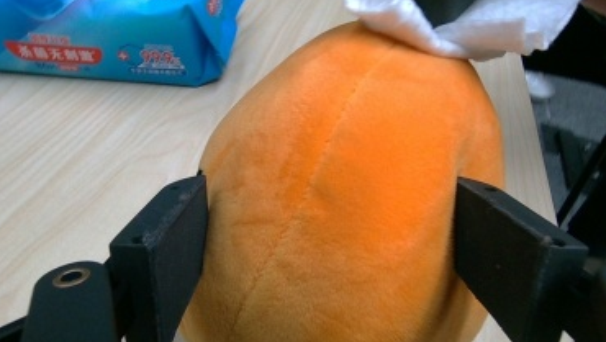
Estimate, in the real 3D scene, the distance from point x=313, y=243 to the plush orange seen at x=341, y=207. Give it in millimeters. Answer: 10 millimeters.
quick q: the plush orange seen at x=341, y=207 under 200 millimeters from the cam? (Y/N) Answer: Y.
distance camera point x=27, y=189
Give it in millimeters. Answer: 191 millimeters.
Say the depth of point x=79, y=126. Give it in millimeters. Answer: 226 millimeters.
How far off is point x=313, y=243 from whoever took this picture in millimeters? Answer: 77 millimeters.
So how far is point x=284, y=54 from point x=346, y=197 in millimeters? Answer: 252 millimeters.
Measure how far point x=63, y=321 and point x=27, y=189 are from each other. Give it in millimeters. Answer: 184 millimeters.
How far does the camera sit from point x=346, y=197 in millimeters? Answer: 79 millimeters.
